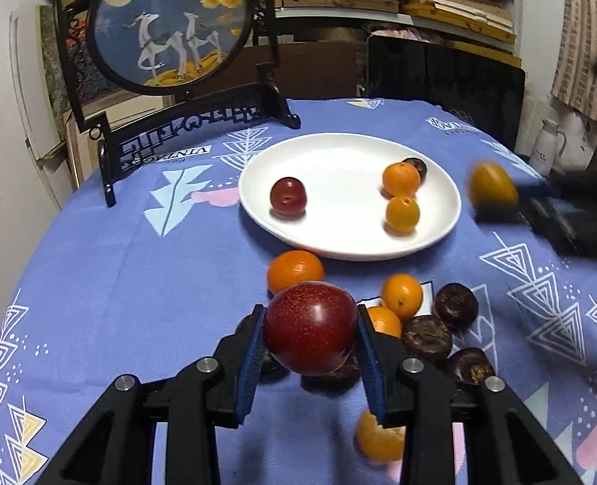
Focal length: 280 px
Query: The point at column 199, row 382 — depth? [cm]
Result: About 6.9 centimeters.
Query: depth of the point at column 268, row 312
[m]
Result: About 0.105 meters.
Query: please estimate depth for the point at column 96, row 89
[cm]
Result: About 95.6 centimeters.
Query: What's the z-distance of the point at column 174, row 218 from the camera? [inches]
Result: About 12.7 inches.
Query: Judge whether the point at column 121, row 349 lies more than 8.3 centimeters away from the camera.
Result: Yes.
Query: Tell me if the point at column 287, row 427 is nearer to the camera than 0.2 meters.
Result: Yes.
